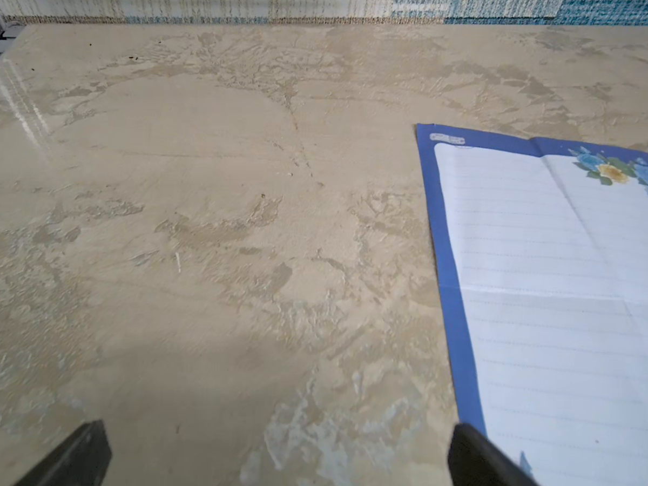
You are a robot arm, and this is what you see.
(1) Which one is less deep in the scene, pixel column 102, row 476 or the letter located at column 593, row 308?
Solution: I'd say pixel column 102, row 476.
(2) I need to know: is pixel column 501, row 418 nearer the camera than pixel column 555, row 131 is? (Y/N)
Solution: Y
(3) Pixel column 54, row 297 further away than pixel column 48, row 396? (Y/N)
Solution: Y
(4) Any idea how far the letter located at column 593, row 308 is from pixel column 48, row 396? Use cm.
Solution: 26.1 cm
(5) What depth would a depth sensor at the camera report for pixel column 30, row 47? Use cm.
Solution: About 28.4 cm from the camera.
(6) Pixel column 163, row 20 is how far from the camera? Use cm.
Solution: Somewhere near 33.0 cm.
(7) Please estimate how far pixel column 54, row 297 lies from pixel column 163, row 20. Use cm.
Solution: roughly 28.9 cm
